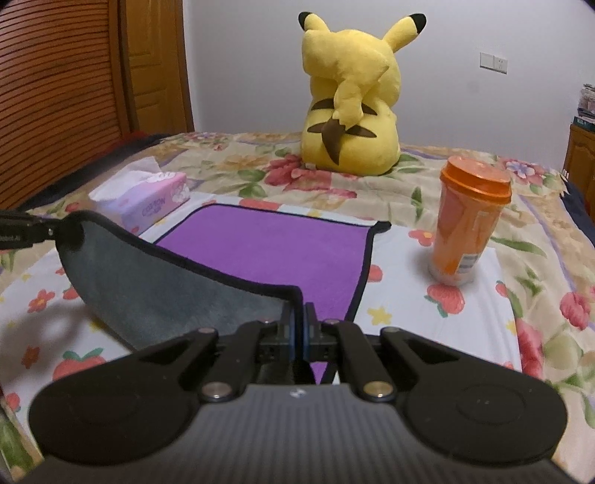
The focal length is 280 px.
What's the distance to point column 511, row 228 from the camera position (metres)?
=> About 0.419m from the camera.
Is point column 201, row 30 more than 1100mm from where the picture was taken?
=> Yes
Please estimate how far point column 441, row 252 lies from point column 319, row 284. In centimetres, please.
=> Straight line: 14.6cm.
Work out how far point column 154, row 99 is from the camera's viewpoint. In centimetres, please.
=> The camera is 145.7cm from point column 154, row 99.
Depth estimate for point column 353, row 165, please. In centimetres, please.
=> I'd say 59.4cm.
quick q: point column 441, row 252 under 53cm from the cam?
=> Yes
